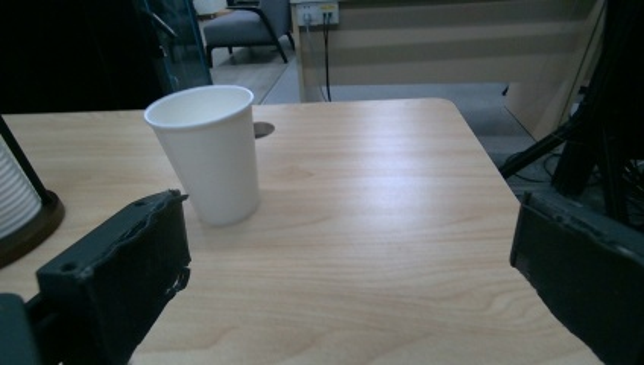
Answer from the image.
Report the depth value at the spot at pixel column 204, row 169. around 22.5 cm
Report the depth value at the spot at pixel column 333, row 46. around 142.3 cm
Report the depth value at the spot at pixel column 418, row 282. around 20.3 cm
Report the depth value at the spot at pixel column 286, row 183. around 30.3 cm
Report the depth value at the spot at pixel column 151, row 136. around 41.0 cm
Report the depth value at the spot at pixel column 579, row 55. around 134.3 cm
